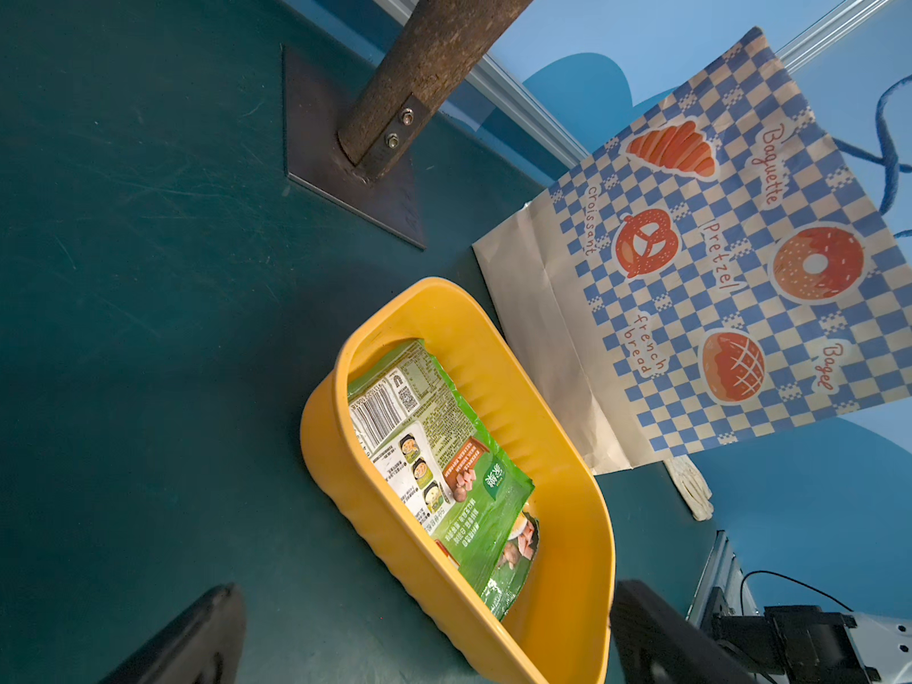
Question: Say someone nudges the metal base plate near [318, 165] straight away from the middle of the picture. Would it slide left or right?
Answer: left

Question: Suppose a fan blew on the metal base plate near [318, 165] from the side that faces the centre of the picture. Which way would it get pushed, left or right?
Answer: left

